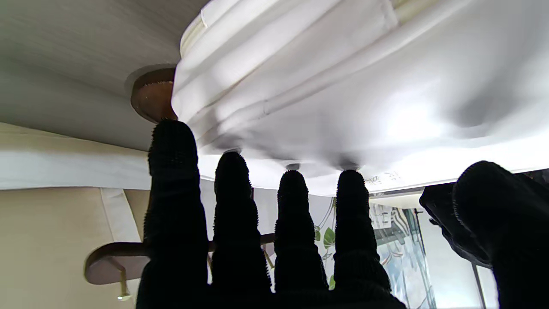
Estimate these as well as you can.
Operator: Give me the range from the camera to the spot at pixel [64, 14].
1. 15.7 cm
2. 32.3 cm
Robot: 1.
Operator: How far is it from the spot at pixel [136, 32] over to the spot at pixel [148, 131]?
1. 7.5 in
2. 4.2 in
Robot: 1.
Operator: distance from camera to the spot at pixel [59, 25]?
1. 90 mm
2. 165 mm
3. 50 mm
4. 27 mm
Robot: 2.
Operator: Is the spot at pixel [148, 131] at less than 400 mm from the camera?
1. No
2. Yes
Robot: 2.
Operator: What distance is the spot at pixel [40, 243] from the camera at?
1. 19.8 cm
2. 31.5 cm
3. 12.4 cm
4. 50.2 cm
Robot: 2.
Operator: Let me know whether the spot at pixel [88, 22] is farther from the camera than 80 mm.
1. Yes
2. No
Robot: 1.
